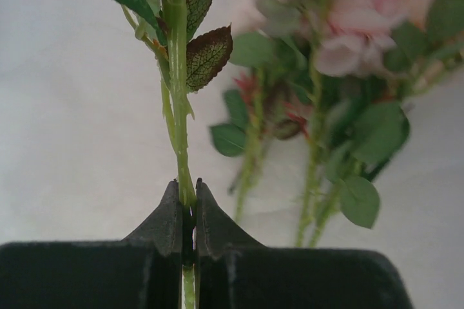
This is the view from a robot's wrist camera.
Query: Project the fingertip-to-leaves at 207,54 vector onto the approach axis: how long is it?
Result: Estimated 21 mm.
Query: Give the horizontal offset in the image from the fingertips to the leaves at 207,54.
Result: Estimate: 8 mm right.
